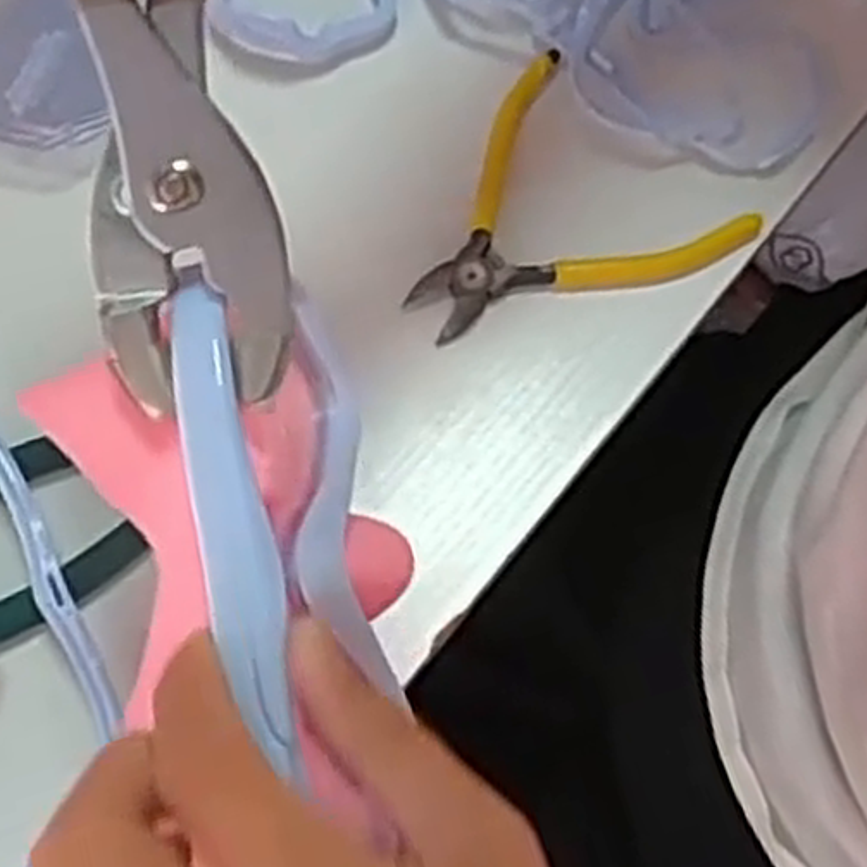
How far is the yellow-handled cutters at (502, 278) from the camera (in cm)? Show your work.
Endpoints: (404, 308), (762, 219)
True size ≈ 13.4 cm
Size in the image = sqrt((762 - 404)^2 + (308 - 219)^2) = 369 px
Focal length ≈ 1310 px
Distance from the camera = focal length * true size / size in the image = 1310 * 13.4 / 369 = 47.6 cm
